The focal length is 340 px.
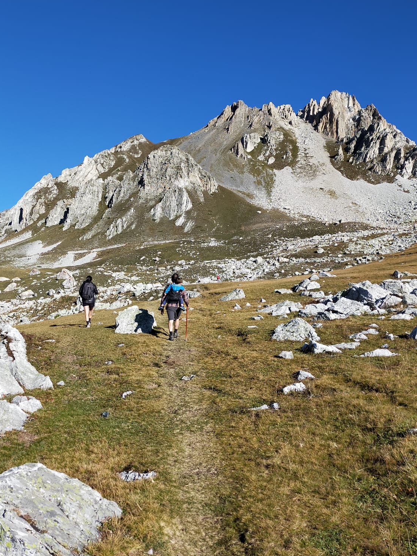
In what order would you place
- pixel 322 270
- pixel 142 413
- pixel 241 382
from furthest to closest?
pixel 322 270
pixel 241 382
pixel 142 413

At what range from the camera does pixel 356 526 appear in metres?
7.42

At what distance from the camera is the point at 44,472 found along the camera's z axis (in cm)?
815

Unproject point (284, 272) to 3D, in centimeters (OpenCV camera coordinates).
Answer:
(1446, -49, 6820)

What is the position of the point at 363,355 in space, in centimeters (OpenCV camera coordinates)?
(828, 426, 1868)

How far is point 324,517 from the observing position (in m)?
7.80

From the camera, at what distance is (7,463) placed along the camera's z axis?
1022cm

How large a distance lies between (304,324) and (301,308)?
8954mm

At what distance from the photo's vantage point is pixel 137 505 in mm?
8430

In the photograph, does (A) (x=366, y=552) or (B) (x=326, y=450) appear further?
(B) (x=326, y=450)

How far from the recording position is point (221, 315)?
3357cm

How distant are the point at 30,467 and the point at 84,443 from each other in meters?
3.59

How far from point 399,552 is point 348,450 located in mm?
3787

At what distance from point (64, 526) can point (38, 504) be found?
0.81m

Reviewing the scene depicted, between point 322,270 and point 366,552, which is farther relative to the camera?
point 322,270

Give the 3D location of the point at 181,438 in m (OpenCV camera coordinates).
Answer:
(-1.01, 6.06, 12.24)

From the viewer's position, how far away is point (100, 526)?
25.4 ft

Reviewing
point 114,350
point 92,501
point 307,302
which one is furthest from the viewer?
point 307,302

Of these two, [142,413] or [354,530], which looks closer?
[354,530]

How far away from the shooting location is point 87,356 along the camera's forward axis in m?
21.6

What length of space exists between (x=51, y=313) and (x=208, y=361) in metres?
47.8

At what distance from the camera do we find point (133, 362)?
2031cm

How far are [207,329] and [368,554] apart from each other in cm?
2202
